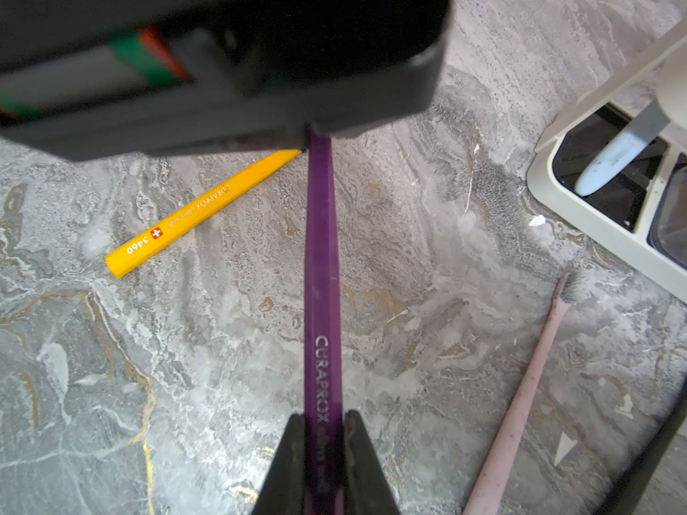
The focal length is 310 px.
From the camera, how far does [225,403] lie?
17.1 centimetres

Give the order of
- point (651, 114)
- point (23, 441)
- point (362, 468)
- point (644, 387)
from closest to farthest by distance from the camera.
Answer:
point (362, 468) < point (23, 441) < point (651, 114) < point (644, 387)

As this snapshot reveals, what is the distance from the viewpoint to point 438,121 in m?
0.22

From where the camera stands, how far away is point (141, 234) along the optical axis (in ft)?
0.57

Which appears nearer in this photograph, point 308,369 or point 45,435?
point 308,369

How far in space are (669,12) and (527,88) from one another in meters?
0.15

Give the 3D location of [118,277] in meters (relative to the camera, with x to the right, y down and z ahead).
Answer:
(-0.132, 0.011, 0.172)

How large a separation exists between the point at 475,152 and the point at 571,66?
0.11 meters

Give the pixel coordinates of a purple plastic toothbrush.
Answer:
[321, 272]

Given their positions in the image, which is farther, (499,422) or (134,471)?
(499,422)

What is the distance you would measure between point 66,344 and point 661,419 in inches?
14.13

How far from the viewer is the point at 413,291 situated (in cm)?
19.8

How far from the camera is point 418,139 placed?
0.719 ft

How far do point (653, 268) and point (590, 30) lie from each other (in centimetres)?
18.2

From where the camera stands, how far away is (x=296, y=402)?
0.18 metres

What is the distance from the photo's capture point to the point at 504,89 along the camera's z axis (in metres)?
0.24

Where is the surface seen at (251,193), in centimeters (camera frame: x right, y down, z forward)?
(-6.1, -3.9, 19.7)

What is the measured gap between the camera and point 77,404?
16.1 centimetres
